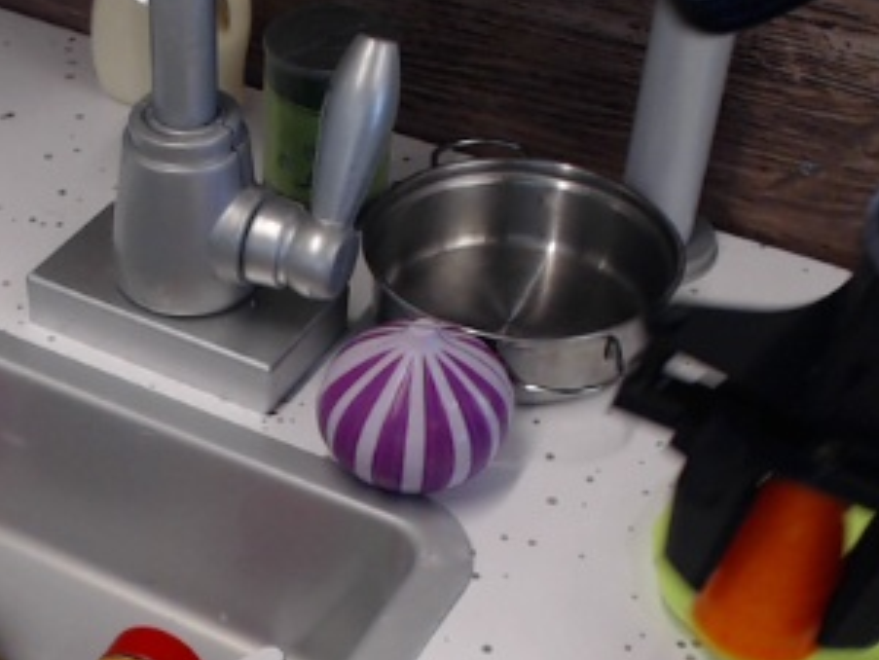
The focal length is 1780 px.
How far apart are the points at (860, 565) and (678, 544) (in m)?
0.046
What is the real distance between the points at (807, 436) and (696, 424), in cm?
2.6
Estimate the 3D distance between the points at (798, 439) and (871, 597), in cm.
4.1
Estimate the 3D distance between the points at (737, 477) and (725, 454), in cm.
0.7
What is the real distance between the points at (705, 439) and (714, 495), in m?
0.016
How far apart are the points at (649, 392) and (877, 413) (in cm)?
5.0
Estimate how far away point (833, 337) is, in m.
0.373
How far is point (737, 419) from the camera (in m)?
0.387
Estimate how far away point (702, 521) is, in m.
0.404
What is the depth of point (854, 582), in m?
0.420
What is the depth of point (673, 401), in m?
0.394
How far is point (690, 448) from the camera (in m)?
0.390
